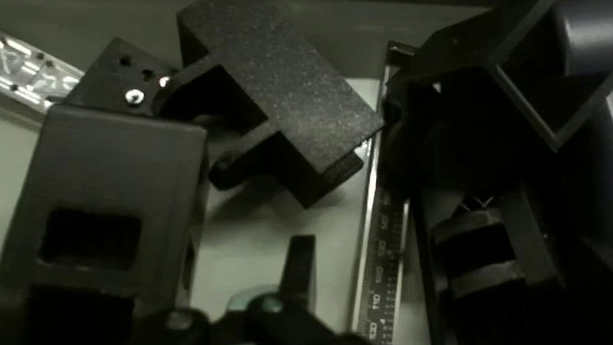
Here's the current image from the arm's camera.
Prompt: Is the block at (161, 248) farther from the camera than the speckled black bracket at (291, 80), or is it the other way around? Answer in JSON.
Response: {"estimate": "speckled black bracket"}

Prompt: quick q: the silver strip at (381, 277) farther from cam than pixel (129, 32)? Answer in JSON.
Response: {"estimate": false}

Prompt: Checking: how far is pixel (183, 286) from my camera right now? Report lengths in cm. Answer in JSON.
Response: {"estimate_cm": 16.1}

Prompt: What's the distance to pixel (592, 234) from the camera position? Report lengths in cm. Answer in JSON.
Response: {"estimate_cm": 17.2}

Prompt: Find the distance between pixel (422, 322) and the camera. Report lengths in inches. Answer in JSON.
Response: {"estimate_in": 7.5}

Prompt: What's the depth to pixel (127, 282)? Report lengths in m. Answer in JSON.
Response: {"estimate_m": 0.146}

